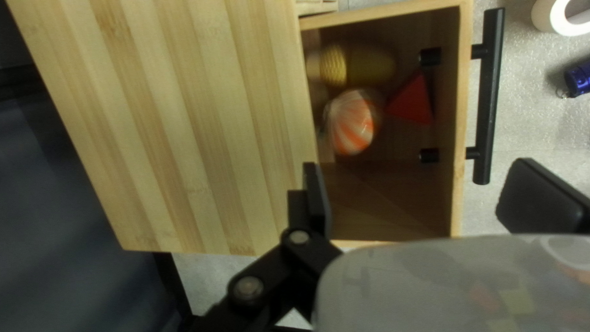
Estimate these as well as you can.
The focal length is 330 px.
Can you tell how far the red triangle located at (411, 101) is from the camera? I need it in cm. No need to be exact. Digits only.
29
Find the difference in distance from the camera, the spot at pixel (352, 230) versus the spot at pixel (249, 88). I need it in cm. No need to be exact. Digits only.
4
So is the drawer located at (461, 122) further from the camera than 8.5 cm, would you say?
Yes
Which object has the greater depth, the spot at pixel (79, 89) or the spot at pixel (271, 116)?
spot at pixel (79, 89)
whether the spot at pixel (193, 173) is farther from the viewer than the spot at pixel (585, 274)
Yes
what depth is the spot at pixel (151, 243) at
I need it in cm. No need to be exact. Digits only.
28
How far is the drawer located at (461, 122) to the red triangle located at (411, 101)? I need it in cm. No need to be exact. Digits only.
11
